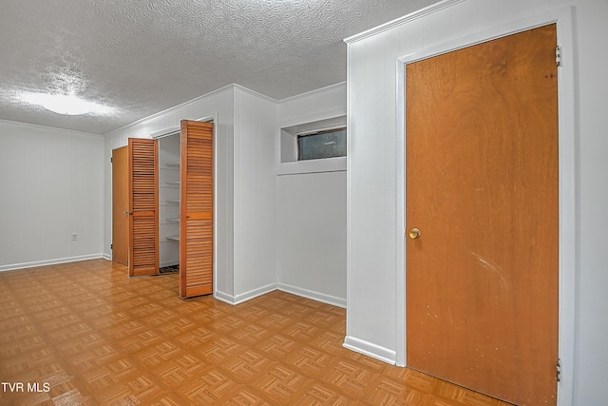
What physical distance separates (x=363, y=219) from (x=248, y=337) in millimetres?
1390

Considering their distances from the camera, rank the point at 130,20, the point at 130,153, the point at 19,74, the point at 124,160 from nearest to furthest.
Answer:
the point at 130,20, the point at 19,74, the point at 130,153, the point at 124,160

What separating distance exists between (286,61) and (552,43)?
74.4 inches

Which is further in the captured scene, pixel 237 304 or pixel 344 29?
pixel 237 304

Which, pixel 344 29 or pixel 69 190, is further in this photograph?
pixel 69 190

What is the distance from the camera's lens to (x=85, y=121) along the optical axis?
15.2ft

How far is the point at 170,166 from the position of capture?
199 inches

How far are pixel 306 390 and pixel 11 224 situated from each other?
5.61 metres

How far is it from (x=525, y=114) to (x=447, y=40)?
0.67 m

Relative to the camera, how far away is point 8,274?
14.4 feet

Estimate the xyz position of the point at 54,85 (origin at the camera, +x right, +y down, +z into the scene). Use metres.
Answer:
(-2.70, -1.28, 3.14)

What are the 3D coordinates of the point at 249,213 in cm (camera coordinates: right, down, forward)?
(-64, 12, 341)

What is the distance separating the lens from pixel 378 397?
1.70m

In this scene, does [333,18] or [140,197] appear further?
[140,197]

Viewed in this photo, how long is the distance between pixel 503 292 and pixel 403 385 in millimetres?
830

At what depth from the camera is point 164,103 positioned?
3799 millimetres

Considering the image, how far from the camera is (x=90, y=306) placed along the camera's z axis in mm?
3107

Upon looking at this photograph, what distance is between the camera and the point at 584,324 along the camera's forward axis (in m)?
1.44

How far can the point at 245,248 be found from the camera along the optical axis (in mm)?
3357

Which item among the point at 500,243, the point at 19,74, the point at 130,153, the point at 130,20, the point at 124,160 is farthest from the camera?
the point at 124,160

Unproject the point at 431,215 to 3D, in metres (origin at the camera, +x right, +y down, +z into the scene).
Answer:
(0.84, 0.08, 1.91)

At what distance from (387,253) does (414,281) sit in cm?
26

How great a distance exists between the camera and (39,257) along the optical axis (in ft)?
16.2
